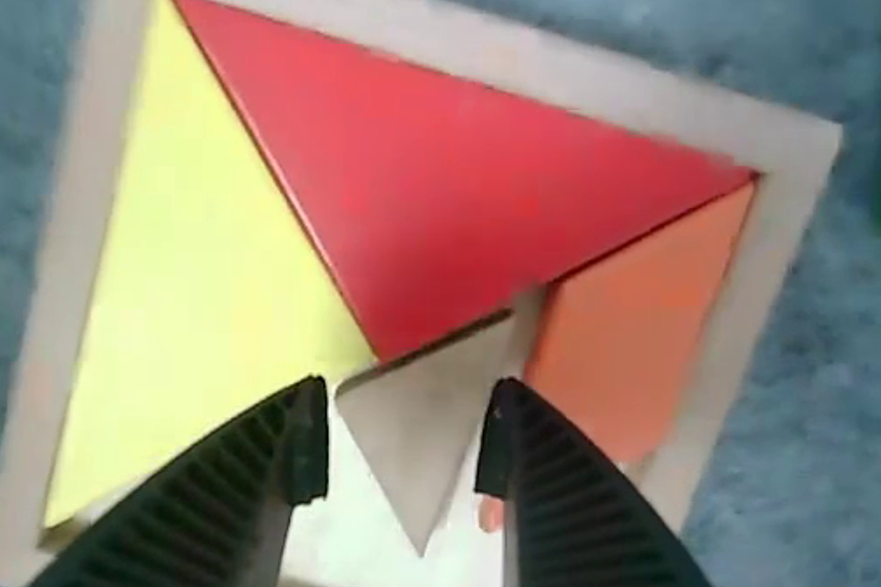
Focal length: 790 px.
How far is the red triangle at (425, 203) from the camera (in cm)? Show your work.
Actual span ≈ 4.8 cm
Edge pixels: (378, 354), (464, 81)
Span in pixels = √((464 - 378)² + (354 - 81)²) = 286 px
Distance from the camera = focal length × actual span / span in pixels = 790 × 4.8 / 286 = 13.3 cm
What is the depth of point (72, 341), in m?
0.14
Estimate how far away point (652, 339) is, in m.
0.14
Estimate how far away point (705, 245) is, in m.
0.13
